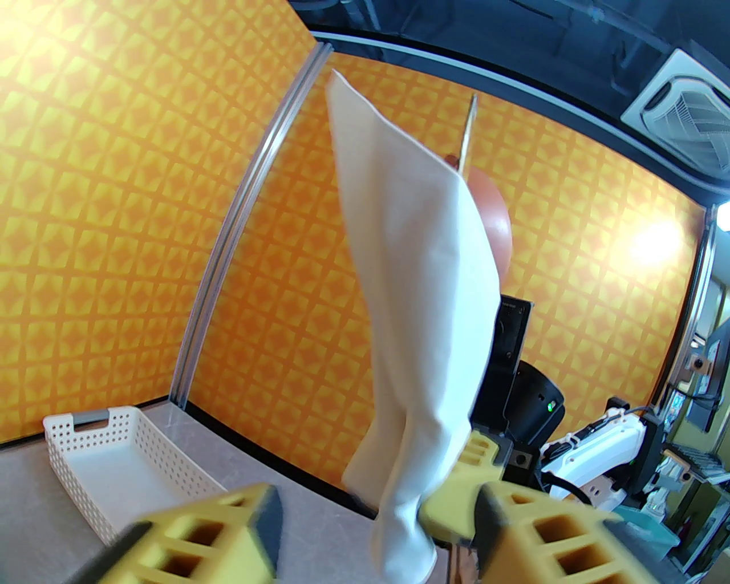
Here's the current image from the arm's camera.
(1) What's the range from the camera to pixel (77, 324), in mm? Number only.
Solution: 492
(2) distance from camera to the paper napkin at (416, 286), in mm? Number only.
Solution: 103
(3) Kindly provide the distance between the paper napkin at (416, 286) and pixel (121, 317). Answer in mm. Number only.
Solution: 675
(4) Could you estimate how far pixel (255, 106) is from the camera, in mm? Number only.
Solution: 699
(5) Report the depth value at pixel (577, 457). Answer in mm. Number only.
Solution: 317
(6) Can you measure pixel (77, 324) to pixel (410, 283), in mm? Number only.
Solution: 628
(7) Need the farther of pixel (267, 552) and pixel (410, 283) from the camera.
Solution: pixel (410, 283)
